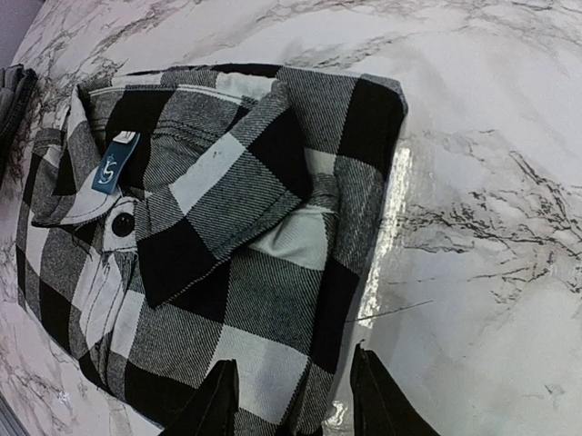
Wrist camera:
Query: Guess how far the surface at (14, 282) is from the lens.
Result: Approx. 25 centimetres
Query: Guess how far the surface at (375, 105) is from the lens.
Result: Approx. 12 centimetres
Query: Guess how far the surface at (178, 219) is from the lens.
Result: Approx. 13 centimetres
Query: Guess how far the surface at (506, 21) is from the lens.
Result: Approx. 13 centimetres
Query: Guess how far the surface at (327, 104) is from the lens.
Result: Approx. 13 centimetres
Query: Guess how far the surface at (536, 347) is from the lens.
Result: Approx. 10 centimetres
